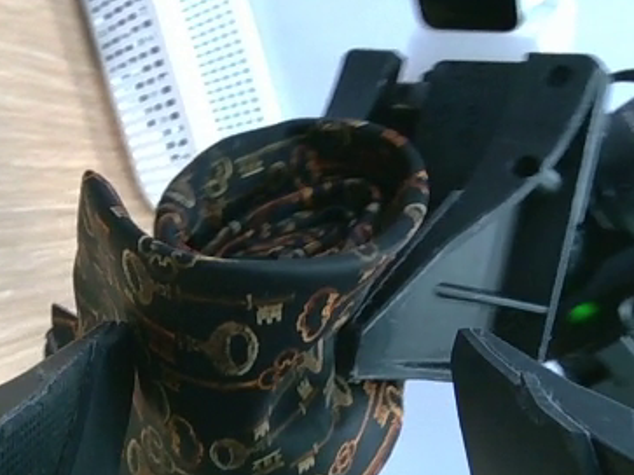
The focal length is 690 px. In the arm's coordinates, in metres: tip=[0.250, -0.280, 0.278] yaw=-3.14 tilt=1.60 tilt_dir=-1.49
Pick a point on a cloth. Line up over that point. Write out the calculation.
Cloth: at (254, 440)
Spot straight below the gripper: (291, 344)
Offset right in the image ≈ 0.001 m
Offset up in the image ≈ -0.021 m
Image right, in the arm's axes = (cos(yaw), sin(yaw)) = (cos(-3.14), sin(-3.14)) = (-1.000, -0.002)
Image up, in the arm's axes = (-sin(yaw), cos(yaw)) = (0.002, -1.000)
Move = offset right · image right + offset up · image up = 0.001 · (-1.000, -0.002) + (-0.021) · (0.002, -1.000) = (-0.001, 0.021) m
Target = tip + move = (0.250, -0.280) + (-0.001, 0.021) = (0.249, -0.259) m
Length of the move = √((-0.001)² + 0.021²) = 0.021 m
Lined up to begin with (within 0.02 m)? 0.021 ≥ 0.02, so no
